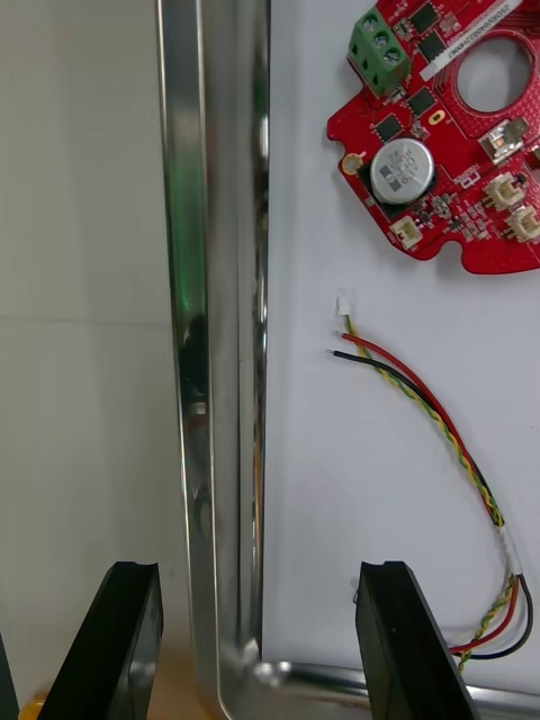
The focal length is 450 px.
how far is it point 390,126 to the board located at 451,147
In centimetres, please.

Roughly 1.8 centimetres.

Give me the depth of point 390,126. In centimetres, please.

12.6 centimetres from the camera.

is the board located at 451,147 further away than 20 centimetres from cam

No

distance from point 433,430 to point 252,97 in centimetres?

Around 12.6 centimetres.

